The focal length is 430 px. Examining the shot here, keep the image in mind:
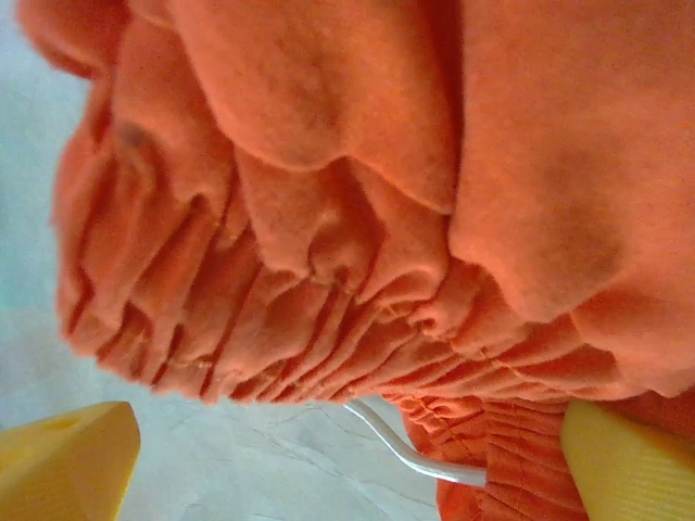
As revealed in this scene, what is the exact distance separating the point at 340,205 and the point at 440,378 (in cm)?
4.4

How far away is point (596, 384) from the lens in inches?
2.98

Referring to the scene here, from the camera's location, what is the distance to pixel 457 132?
0.06 m

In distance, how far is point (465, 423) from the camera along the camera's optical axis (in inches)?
4.21

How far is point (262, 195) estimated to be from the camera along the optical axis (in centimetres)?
6.6

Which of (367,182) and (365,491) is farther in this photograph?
(365,491)

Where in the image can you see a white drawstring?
(406, 450)

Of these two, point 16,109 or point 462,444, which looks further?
point 16,109

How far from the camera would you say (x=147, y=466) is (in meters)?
0.34

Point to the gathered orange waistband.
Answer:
(358, 164)

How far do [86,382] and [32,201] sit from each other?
0.516ft

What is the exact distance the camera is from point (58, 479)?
2.75 inches

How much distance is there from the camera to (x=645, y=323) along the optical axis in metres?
0.07

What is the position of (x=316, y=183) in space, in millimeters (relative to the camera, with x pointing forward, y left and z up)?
(66, 4, 12)

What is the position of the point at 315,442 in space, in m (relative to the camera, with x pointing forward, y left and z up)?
(0.202, 0.013, -0.086)

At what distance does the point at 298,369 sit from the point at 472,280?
3.7cm

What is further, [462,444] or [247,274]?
[462,444]

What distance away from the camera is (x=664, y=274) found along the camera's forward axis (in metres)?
0.06

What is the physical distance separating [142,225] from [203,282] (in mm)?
14
